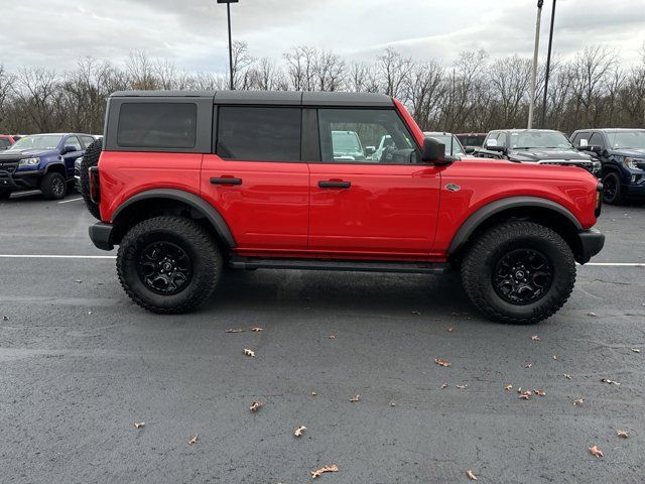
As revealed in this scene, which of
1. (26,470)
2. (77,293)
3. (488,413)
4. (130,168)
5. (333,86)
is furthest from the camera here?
(333,86)

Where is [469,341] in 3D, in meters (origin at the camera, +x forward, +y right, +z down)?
(3.94, 1.21, 0.82)

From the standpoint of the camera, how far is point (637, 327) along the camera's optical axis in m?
4.25

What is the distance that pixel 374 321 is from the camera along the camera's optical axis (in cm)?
434

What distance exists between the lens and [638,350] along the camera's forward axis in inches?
149

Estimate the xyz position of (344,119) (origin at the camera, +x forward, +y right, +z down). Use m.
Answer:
(4.31, 0.20, -1.10)

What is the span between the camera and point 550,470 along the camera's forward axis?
7.91 feet

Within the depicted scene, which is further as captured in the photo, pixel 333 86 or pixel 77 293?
pixel 333 86

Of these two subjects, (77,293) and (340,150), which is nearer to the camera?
(340,150)

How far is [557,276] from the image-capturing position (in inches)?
165

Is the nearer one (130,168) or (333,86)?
(130,168)

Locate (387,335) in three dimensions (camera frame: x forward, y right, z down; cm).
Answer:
(403, 55, 79)

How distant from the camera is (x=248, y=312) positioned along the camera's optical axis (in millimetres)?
4578

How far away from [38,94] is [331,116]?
4772cm

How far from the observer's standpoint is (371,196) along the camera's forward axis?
4.17 metres

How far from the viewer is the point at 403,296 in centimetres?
505

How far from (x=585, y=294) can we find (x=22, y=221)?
32.6 feet

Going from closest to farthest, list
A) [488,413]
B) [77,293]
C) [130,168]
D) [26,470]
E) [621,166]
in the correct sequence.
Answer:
[26,470] → [488,413] → [130,168] → [77,293] → [621,166]

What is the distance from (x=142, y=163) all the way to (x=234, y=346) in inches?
72.0

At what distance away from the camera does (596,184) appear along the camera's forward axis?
4.20m

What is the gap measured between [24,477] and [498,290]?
3.69 metres

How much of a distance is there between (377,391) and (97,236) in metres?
2.95

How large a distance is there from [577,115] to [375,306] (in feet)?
136
